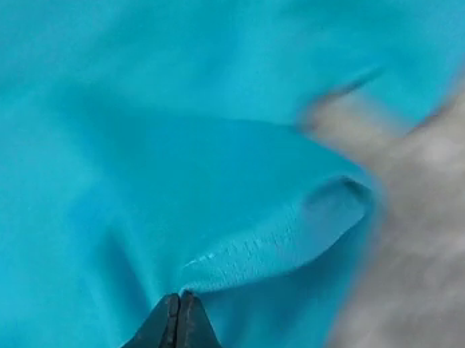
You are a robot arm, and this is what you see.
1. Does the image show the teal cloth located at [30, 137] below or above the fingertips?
The teal cloth located at [30, 137] appears above the fingertips in the image.
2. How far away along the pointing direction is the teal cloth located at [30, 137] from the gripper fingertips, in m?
The teal cloth located at [30, 137] lies ahead of the gripper tips, along the gripper axis, by 0.105 m.
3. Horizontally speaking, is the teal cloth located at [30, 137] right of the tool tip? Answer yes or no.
no
